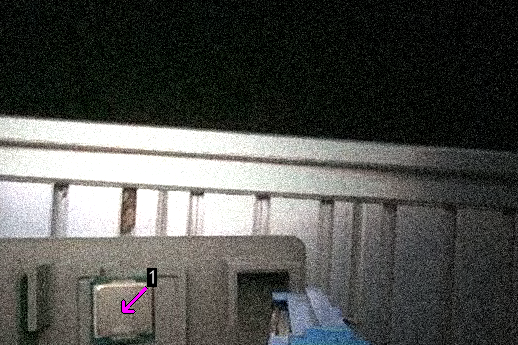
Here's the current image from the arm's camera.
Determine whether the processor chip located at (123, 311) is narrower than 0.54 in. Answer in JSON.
{"answer": false}
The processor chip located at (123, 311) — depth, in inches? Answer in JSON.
{"answer_in": 12.7}
